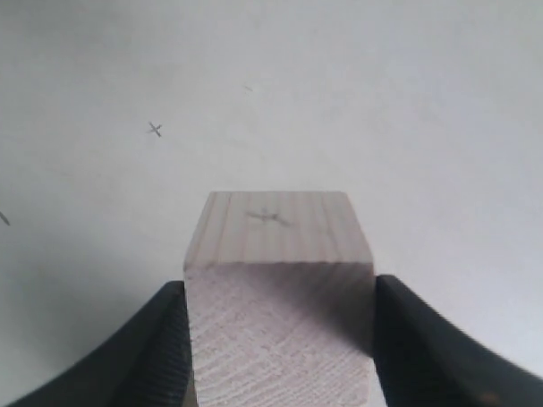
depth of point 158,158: 10.5 in
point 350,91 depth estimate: 10.3 in
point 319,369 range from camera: 3.4 in
